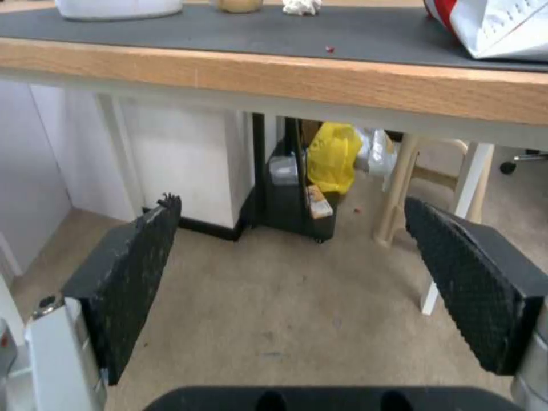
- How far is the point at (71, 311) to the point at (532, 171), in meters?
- They're about 2.370 meters apart.
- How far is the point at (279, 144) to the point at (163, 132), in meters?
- They're about 0.649 meters apart.
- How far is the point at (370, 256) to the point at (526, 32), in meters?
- They're about 1.083 meters apart.
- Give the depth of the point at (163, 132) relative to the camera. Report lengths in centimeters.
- That's 119.7 centimeters.
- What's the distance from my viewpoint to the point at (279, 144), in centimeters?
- Looks like 159.6 centimeters.
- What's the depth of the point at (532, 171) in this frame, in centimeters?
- 173.4 centimeters or so.
